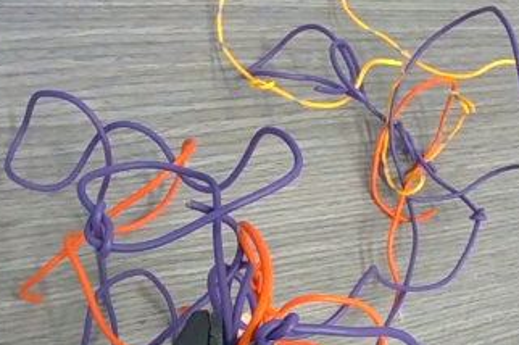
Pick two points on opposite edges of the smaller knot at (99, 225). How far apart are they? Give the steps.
True size: about 1.6 cm
Opposite edges: (99, 203), (99, 255)
Size in pixels = 255 - 203 = 52 px
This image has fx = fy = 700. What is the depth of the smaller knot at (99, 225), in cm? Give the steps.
Distance from the camera = focal length * true size / size in pixels = 700 * 1.6 / 52 = 21.5 cm
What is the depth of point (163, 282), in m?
0.233
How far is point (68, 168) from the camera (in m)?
0.227
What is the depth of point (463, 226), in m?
0.294
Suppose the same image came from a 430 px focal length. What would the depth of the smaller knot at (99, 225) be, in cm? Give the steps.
Distance from the camera = focal length * true size / size in pixels = 430 * 1.6 / 52 = 13.2 cm
